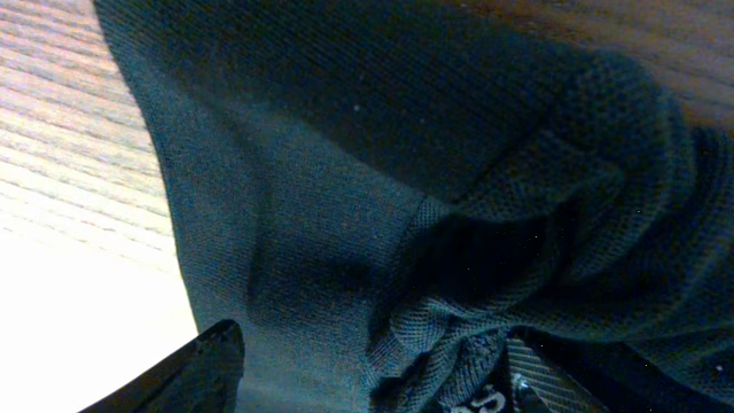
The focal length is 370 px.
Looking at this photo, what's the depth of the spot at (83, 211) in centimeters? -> It's about 11.0cm away.
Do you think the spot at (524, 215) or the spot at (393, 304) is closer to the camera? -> Looks like the spot at (524, 215).
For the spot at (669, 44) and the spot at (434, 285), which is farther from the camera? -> The spot at (434, 285) lies farther out.
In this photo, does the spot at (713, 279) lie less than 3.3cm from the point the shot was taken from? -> no
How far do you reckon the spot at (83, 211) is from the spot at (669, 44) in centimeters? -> Just about 14.7cm.
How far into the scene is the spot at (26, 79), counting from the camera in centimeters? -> Its depth is about 8.8cm.
